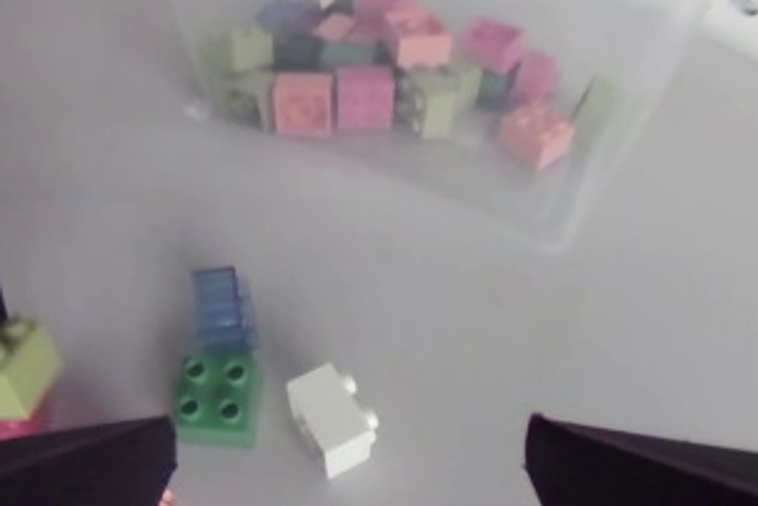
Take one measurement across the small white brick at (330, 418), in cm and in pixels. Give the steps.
True size ≈ 2.3 cm
Edge pixels: (304, 434), (358, 403)
Size in pixels = sqrt((358 - 304)^2 + (434 - 403)^2) = 62 px
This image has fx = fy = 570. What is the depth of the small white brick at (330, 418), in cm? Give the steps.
Depth = focal length * true size / size in pixels = 570 * 2.3 / 62 = 21.1 cm
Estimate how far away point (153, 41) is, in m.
0.399
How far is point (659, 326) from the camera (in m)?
0.257
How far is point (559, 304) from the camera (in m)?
0.265
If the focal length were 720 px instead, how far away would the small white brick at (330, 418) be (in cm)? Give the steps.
Depth = focal length * true size / size in pixels = 720 * 2.3 / 62 = 26.7 cm
